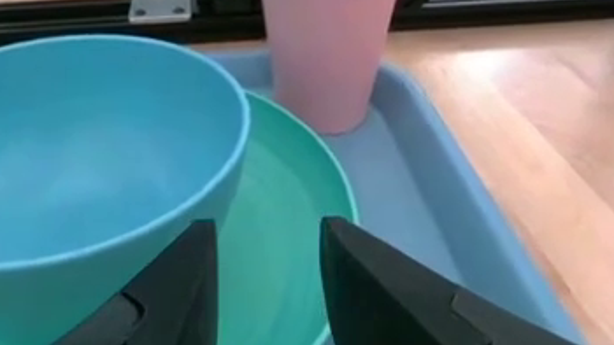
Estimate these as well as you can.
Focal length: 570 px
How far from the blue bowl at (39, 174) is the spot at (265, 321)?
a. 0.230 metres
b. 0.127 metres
b
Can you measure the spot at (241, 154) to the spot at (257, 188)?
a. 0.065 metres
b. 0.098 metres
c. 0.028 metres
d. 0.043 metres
b
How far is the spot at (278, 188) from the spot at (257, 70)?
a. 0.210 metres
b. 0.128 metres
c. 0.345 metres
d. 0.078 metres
b
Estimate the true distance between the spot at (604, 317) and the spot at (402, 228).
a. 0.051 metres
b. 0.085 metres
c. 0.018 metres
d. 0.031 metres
b
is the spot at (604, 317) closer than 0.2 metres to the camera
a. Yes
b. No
b
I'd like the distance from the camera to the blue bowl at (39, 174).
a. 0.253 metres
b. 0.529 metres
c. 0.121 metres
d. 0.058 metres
a
